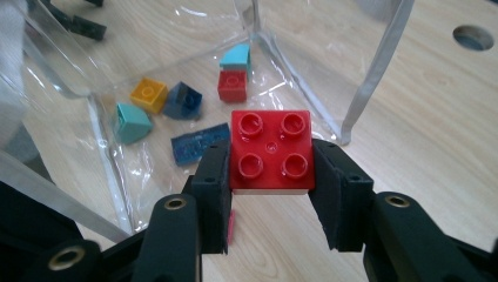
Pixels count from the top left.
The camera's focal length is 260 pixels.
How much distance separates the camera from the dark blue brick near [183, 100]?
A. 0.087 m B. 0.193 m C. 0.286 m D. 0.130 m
C. 0.286 m
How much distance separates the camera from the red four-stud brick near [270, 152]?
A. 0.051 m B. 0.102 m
B. 0.102 m
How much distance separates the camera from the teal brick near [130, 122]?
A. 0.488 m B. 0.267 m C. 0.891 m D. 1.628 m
B. 0.267 m
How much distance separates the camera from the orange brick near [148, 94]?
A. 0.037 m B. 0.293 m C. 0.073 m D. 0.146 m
B. 0.293 m
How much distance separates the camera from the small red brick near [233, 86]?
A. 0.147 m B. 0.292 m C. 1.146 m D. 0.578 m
B. 0.292 m
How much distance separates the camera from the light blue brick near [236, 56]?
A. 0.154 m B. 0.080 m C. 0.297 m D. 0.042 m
C. 0.297 m
